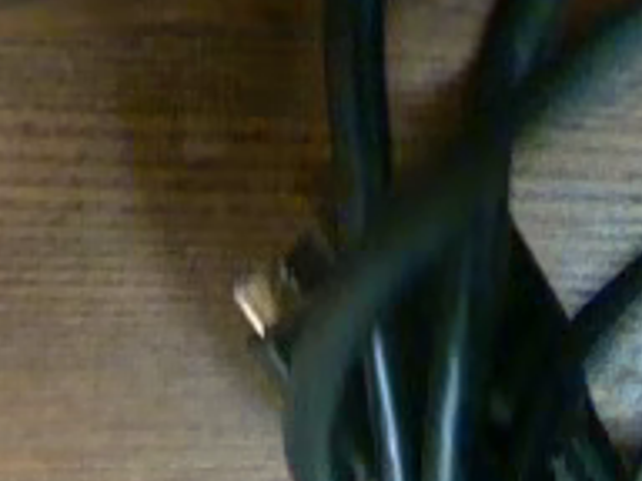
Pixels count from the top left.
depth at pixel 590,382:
145 mm
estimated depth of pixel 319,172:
129 mm
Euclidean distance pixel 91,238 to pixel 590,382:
67 mm
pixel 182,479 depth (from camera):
137 mm
